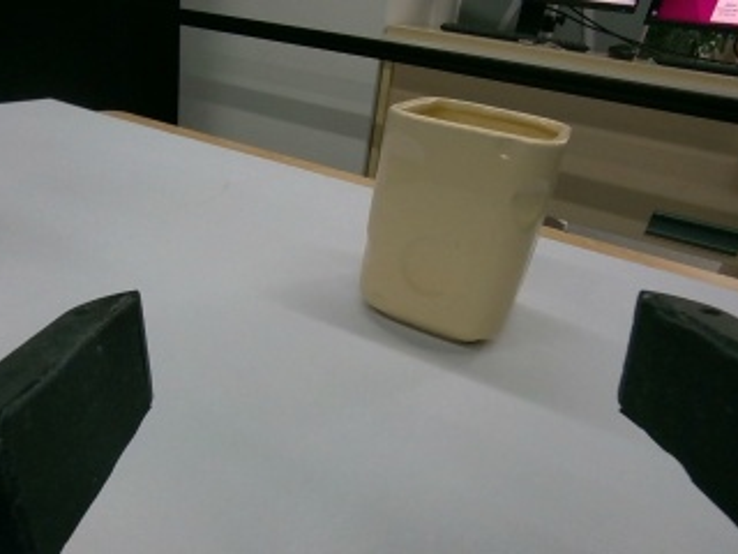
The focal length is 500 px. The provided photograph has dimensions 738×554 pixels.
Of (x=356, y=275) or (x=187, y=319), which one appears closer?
(x=187, y=319)

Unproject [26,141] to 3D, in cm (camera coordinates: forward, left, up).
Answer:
(45.6, 32.6, 12.9)

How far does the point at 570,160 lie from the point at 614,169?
11.0 cm

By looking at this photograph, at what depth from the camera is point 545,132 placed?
0.889 ft

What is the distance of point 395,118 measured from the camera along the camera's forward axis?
23.2 centimetres

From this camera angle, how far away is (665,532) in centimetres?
18.1

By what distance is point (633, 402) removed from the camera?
0.090m

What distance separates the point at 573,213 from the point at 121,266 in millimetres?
1364

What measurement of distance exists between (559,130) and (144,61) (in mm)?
1510

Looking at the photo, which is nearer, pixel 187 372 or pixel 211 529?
pixel 211 529

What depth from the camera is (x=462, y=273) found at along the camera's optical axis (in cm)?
24.2

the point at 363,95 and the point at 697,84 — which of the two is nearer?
the point at 697,84

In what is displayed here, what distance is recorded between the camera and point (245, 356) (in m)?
0.229

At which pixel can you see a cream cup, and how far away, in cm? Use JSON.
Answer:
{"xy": [460, 220], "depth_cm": 23.2}

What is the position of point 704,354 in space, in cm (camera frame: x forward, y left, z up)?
(7.5, -4.9, -1.1)

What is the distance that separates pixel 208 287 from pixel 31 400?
8.95 inches

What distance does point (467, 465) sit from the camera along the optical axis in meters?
0.193

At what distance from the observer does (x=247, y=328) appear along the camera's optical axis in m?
0.249
